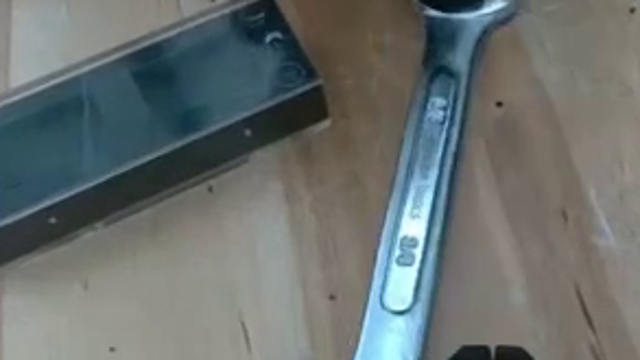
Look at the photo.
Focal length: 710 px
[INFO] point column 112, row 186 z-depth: 12.3 cm
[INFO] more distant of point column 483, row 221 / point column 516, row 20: Point column 516, row 20
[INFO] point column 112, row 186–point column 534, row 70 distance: 7.9 cm
